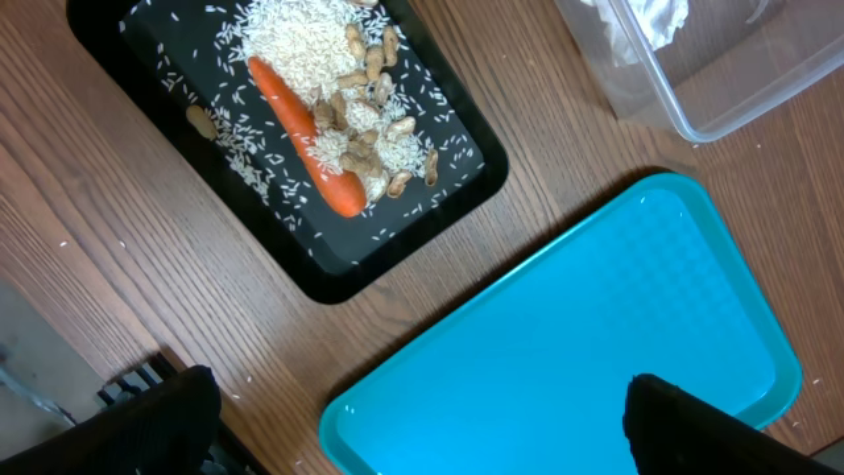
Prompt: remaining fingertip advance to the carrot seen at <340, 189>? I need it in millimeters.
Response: About 236 millimeters

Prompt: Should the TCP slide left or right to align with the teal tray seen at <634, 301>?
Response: Right

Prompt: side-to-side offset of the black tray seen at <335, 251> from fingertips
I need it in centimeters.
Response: Left 7.4 centimeters

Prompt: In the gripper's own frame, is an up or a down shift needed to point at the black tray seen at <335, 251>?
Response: Down

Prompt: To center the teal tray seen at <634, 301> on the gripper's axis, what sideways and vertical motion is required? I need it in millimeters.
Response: Right 198 millimeters and down 156 millimeters

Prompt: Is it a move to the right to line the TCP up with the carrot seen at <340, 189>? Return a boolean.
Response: False

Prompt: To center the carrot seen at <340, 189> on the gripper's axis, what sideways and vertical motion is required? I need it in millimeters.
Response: Left 62 millimeters and down 37 millimeters

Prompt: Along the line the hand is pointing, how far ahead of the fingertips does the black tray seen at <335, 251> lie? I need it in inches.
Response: About 9.9 inches

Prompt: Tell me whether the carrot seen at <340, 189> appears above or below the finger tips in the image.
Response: Above

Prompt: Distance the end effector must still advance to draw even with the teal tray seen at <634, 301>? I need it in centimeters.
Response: About 26.2 centimeters

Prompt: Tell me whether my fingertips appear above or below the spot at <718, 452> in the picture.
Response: Above

